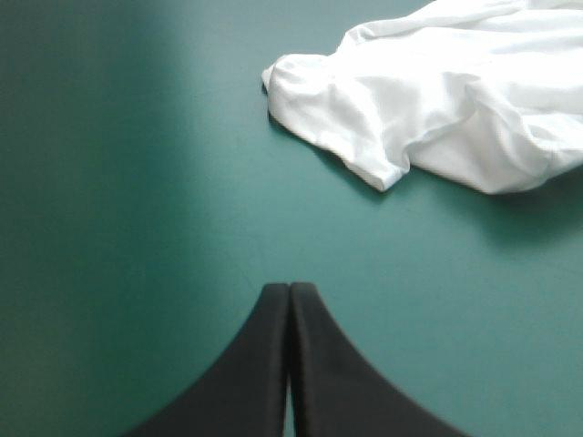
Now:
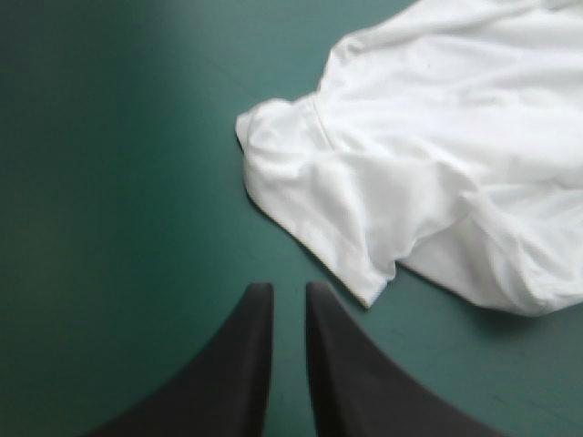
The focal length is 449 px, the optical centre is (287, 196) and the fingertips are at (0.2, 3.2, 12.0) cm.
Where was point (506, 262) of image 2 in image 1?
[511, 135]
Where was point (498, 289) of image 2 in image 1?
[506, 160]
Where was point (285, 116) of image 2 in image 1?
[306, 58]
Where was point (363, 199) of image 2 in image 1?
[377, 110]
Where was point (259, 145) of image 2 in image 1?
[283, 70]
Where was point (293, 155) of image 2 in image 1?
[313, 80]
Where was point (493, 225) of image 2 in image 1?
[498, 102]
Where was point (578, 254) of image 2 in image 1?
[578, 132]
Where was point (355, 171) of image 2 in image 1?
[370, 90]
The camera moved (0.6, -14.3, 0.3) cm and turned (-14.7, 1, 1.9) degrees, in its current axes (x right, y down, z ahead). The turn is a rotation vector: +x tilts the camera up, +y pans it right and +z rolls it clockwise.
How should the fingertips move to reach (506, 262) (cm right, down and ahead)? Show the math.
In image 1: (511, 135)
Lens distortion: small
Without the rotation = (511, 135) rotated by (14.7, -1, -1.9) degrees = (513, 4)
Disparity in y = 4 − 262 = -258 px
Pixels from centre = 4 − 196 = -192 px
Depth = (focal length × move down − pixels from centre × move ahead) ÷ disparity = (449 × (-14.3) − (-192) × 0.3) ÷ (-258) = (-6420.7 − (-57.6)) ÷ (-258) = -6363.1 ÷ (-258) = 24.7 cm
Right of the camera ≈ 11.9 cm
Down from the camera ≈ 3.6 cm
Offset = (right, down, depth) − fingertips = (11.9, 3.6, 24.7) − (0.2, 3.2, 12.0) = (11.7, 0.4, 12.7) cm
Would the fingertips close on that exact spot? no
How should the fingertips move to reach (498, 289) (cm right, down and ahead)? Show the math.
In image 1: (506, 160)
Lens distortion: small
Without the rotation = (506, 160) rotated by (14.7, -1, -1.9) degrees = (505, 32)
Disparity in y = 32 − 289 = -257 px
Pixels from centre = 32 − 196 = -164 px
Depth = (focal length × move down − pixels from centre × move ahead) ÷ disparity = (449 × (-14.3) − (-164) × 0.3) ÷ (-257) = (-6420.7 − (-49.2)) ÷ (-257) = -6371.5 ÷ (-257) = 24.8 cm
Right of the camera ≈ 11.5 cm
Down from the camera ≈ 5.1 cm
Offset = (right, down, depth) − fingertips = (11.5, 5.1, 24.8) − (0.2, 3.2, 12.0) = (11.3, 1.9, 12.8) cm
Would the fingertips close on that exact spot? no
